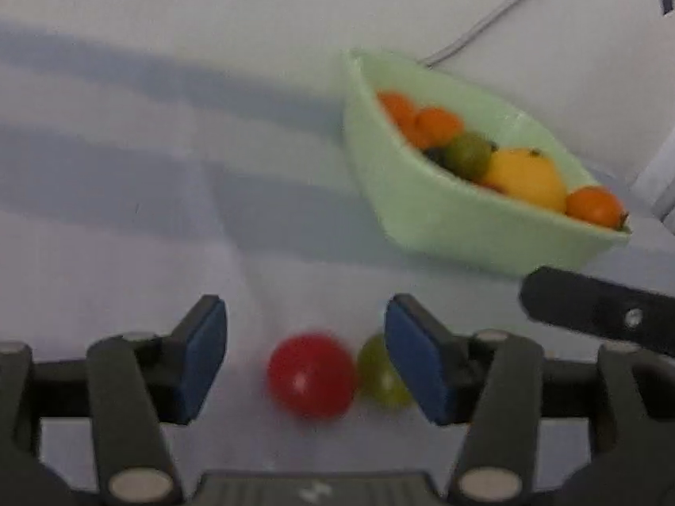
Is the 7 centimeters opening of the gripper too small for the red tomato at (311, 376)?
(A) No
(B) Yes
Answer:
A
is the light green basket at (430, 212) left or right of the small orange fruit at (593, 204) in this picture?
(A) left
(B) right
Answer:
A
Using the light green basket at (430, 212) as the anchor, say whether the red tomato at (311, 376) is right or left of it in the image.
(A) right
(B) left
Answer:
B
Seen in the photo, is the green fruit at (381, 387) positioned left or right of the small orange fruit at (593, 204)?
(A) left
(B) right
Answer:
A
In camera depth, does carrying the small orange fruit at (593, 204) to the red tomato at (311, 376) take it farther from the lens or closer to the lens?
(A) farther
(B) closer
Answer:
B
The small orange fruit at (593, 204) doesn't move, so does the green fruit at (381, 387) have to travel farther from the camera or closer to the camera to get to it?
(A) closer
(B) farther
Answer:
B
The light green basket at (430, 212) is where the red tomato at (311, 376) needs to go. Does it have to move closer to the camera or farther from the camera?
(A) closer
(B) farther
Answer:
B
